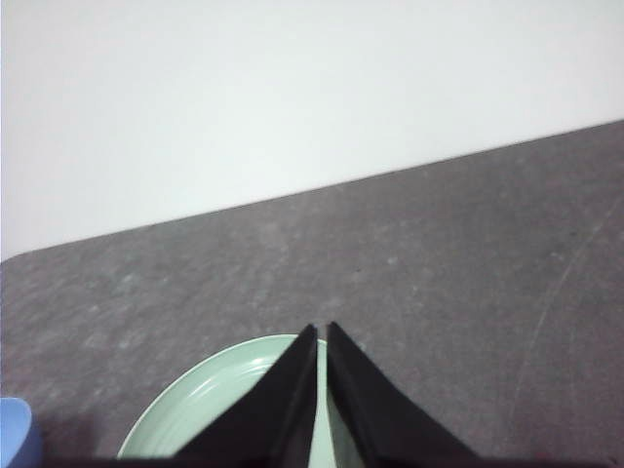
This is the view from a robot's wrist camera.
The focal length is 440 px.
How far does the green plate near (209, 405) sit to either side of the jaws (inches)? Roughly is fine. Return JSON. Use signs: + is right. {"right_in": -4}
Going by the picture from the wrist, should the gripper shift up or shift down to point at the green plate near (209, 405)? Return JSON. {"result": "down"}
